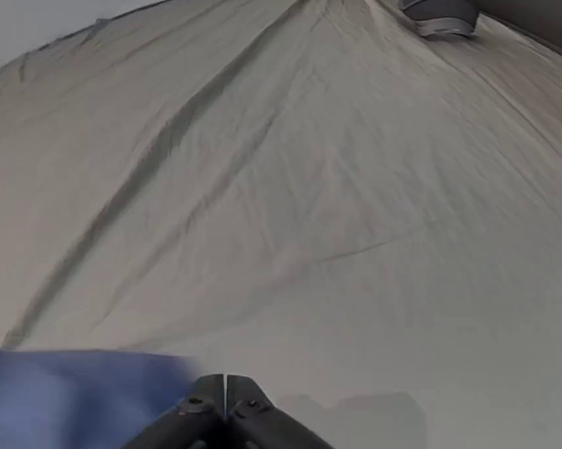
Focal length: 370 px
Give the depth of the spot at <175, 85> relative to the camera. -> ~50.4 cm
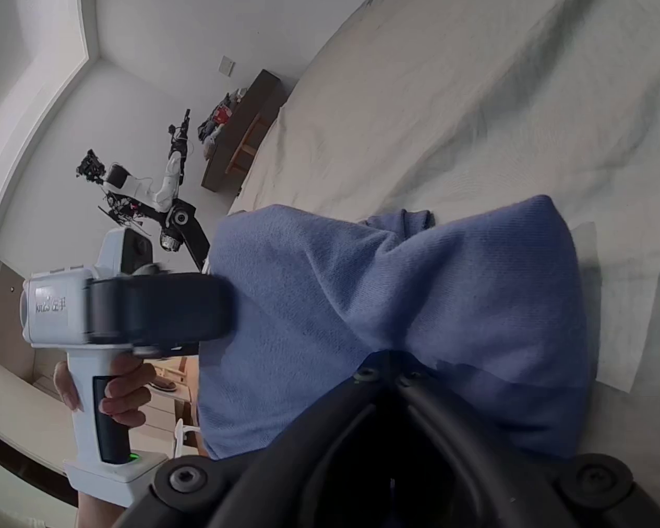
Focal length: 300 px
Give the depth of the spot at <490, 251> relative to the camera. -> ~7.7 cm
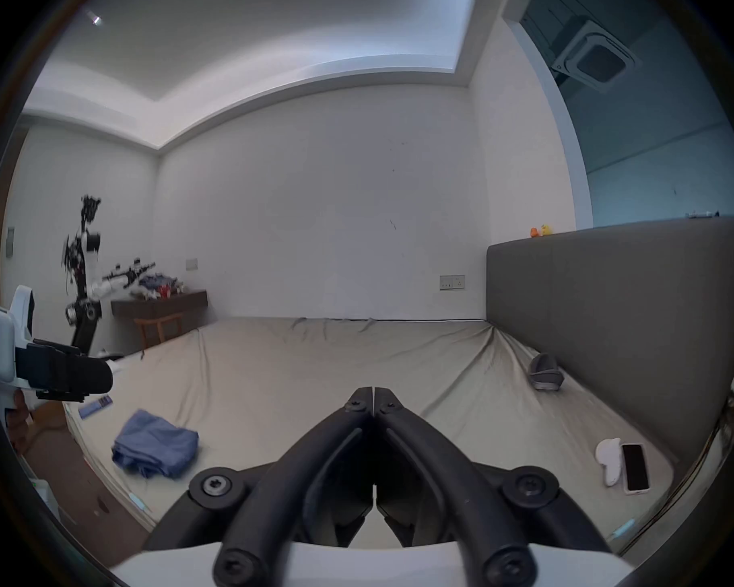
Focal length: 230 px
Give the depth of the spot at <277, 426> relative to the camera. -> ~48.4 cm
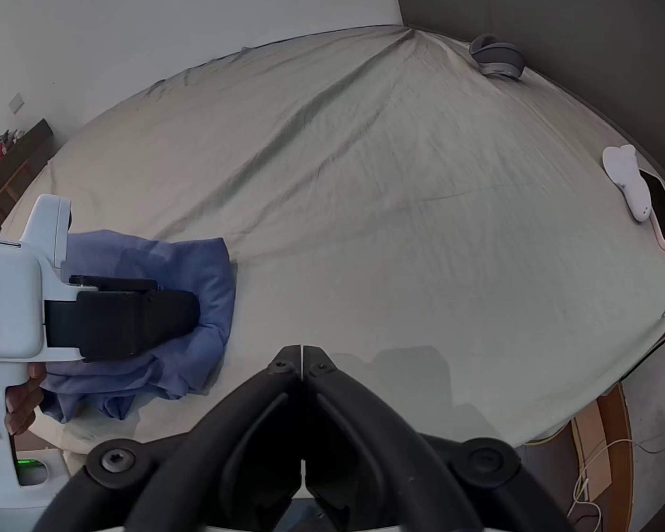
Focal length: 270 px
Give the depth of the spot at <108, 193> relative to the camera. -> ~35.7 cm
